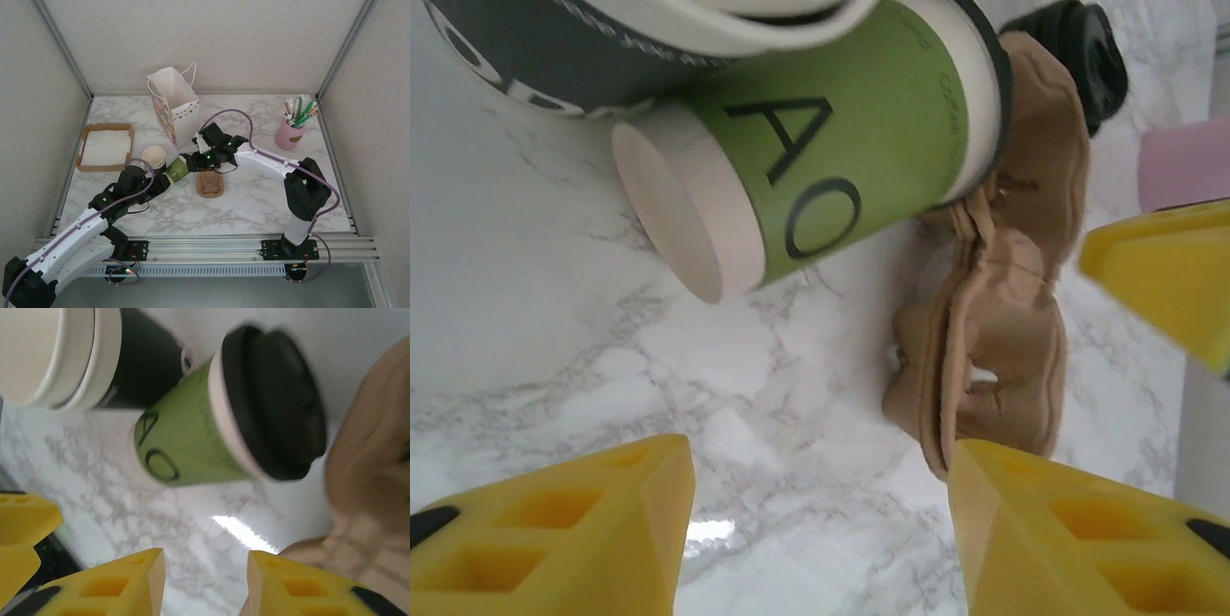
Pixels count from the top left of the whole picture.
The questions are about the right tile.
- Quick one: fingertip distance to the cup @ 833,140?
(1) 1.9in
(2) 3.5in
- (2) 3.5in
